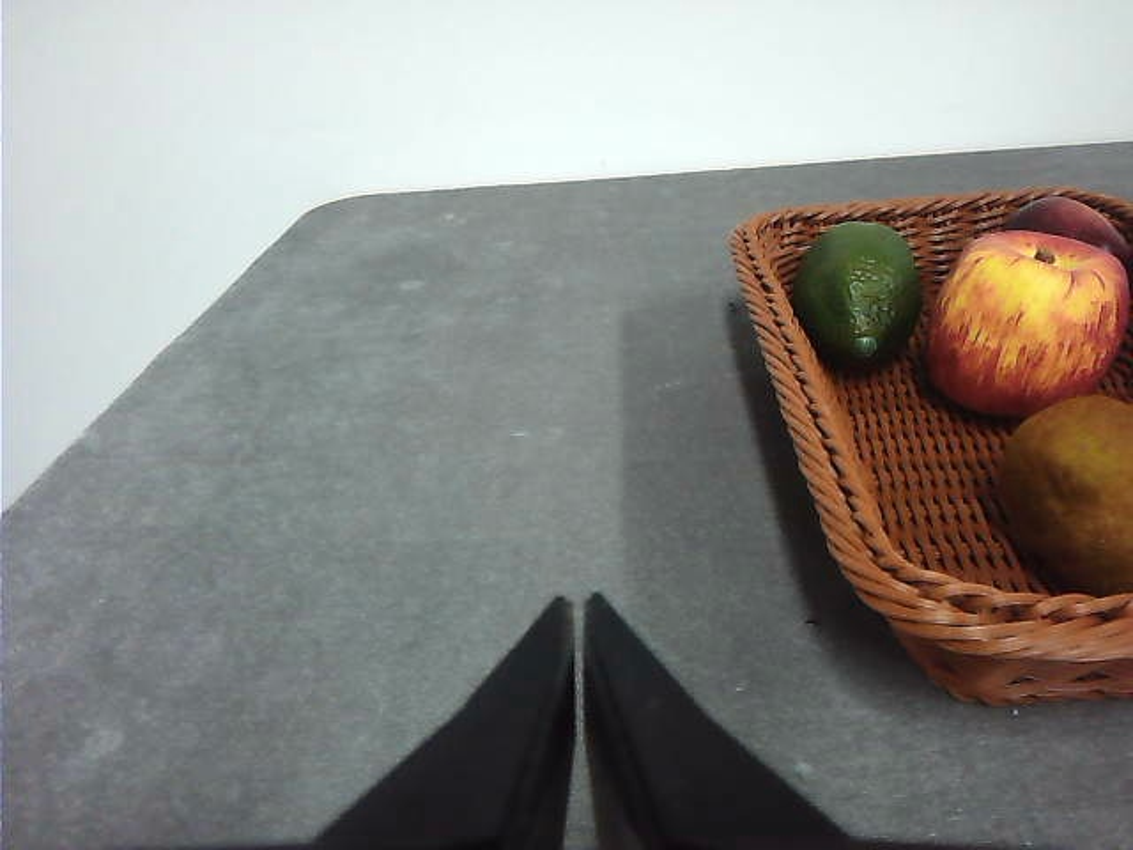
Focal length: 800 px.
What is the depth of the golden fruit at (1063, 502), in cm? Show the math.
Physical size ≈ 5.8 cm
Edge pixels: (1063, 401), (1063, 581)
Apparent size = 581 − 401 = 180 px
Distance = focal length × physical size ÷ apparent size = 800 × 5.8 ÷ 180 = 25.8 cm
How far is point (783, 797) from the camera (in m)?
0.072
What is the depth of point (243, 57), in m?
0.664
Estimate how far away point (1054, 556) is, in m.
0.251
